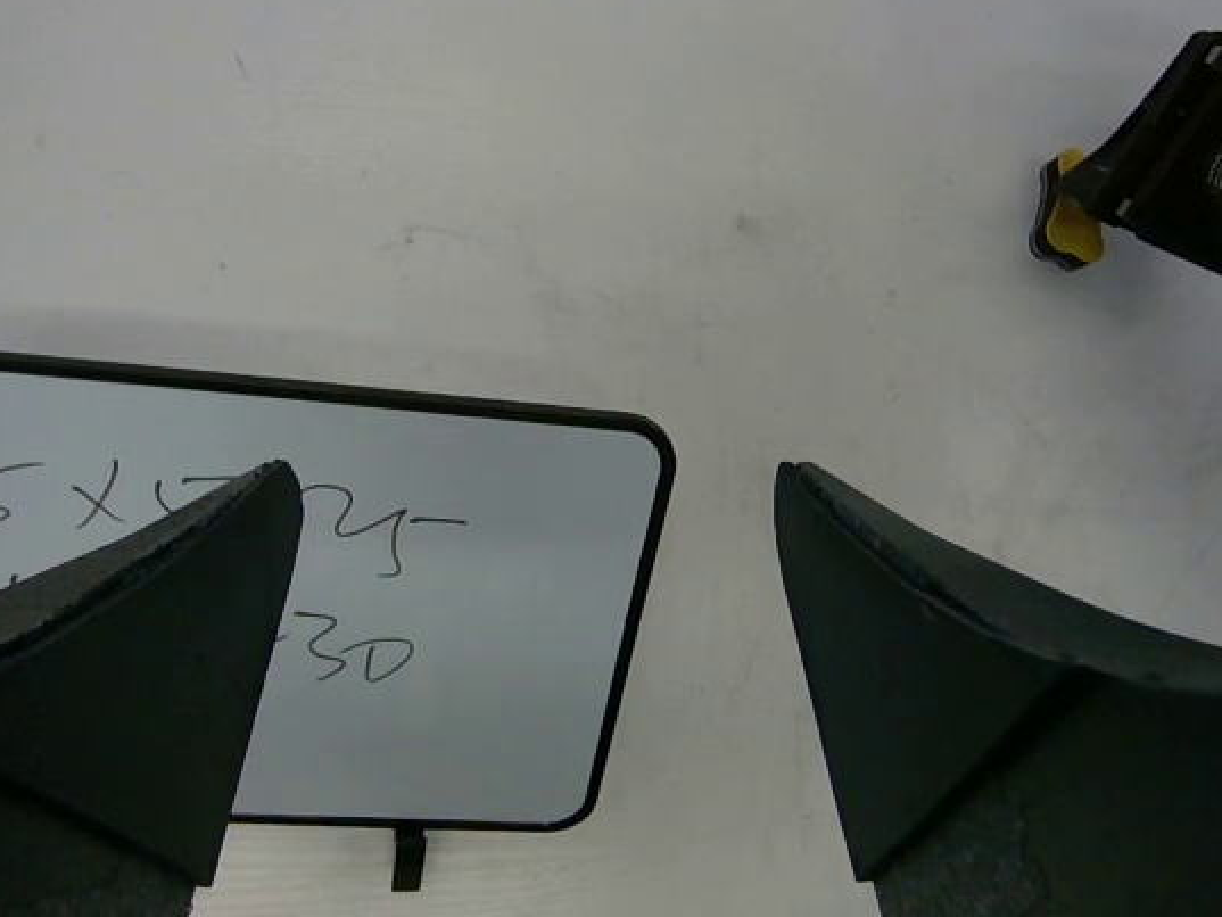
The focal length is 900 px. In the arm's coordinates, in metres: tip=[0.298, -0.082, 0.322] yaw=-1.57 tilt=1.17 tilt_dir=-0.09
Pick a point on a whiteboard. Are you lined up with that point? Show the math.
Whiteboard: pixel (449, 665)
Going straight down, the gripper lands at: (453, 565)
Error right in the picture ~ 0.002 m
Error up in the picture ~ -0.037 m
Picture right, in the arm's axes = (cos(yaw), sin(yaw)) = (cos(-1.57), sin(-1.57)) = (0.001, -1.000)
Picture up, in the arm's axes = (-sin(yaw), cos(yaw)) = (1.000, 0.001)
Move = error right * picture right + error up * picture up = 0.002 * (0.001, -1.000) + (-0.037) * (1.000, 0.001) = (-0.037, -0.002) m
Target = tip + move = (0.298, -0.082) + (-0.037, -0.002) = (0.261, -0.084) m
Distance to move = sqrt((-0.037)**2 + (-0.002)**2) = 0.037 m
Lined up (within 0.02 m)? 0.037 >= 0.02, so no
